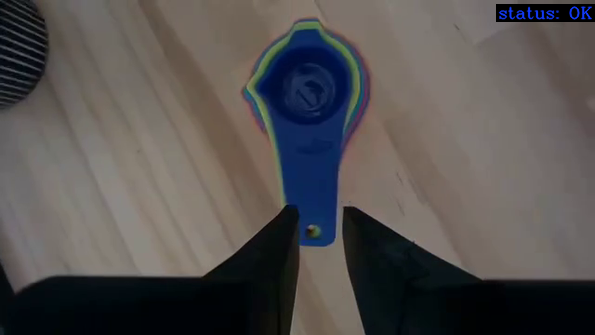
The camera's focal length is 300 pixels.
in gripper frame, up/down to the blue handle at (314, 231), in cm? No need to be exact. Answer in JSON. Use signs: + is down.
{"down_cm": 4}

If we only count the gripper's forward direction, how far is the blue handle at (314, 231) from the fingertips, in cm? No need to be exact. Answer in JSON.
{"estimate_cm": 7}

